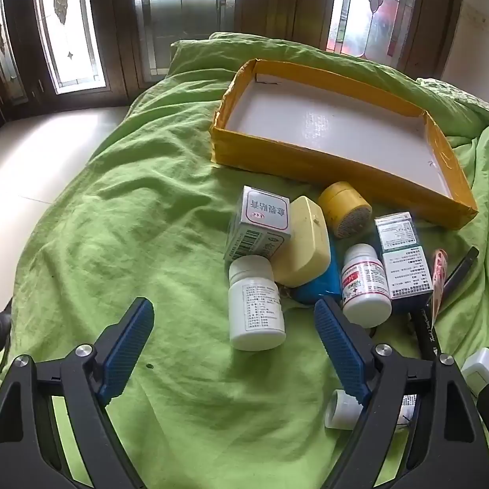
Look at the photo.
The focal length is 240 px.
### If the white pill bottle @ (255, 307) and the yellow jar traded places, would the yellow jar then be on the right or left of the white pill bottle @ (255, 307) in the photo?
left

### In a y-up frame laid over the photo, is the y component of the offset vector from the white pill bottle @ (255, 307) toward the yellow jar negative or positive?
positive

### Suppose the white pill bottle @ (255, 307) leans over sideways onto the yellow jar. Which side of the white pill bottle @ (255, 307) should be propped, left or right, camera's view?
right

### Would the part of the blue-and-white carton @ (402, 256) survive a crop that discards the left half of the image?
yes

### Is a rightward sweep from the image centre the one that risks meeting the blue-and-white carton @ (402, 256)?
yes

